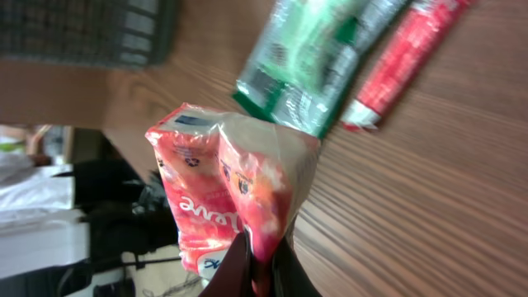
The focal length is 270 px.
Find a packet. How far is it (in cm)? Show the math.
Location: (433, 15)
Opposite edges: (387, 47), (417, 70)
Span in the image = √((417 - 387)² + (70 - 47)²) = 38 px
True span ≈ 3.1 cm
Depth = focal length × true span / span in the image = 270 × 3.1 / 38 = 22.0 cm
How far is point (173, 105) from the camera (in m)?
0.508
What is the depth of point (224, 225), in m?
0.108
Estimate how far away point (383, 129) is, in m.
0.242
